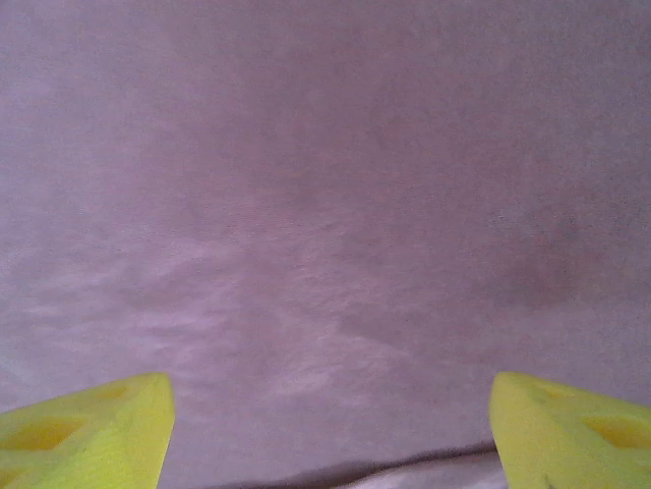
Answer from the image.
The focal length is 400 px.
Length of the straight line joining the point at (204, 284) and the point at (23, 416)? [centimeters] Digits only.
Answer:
7.5
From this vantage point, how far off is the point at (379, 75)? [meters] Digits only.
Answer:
0.102
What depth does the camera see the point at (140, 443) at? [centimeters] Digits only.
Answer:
8.0
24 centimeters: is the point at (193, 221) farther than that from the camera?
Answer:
no
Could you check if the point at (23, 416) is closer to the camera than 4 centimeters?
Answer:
no
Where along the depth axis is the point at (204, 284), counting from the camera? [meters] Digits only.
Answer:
0.143
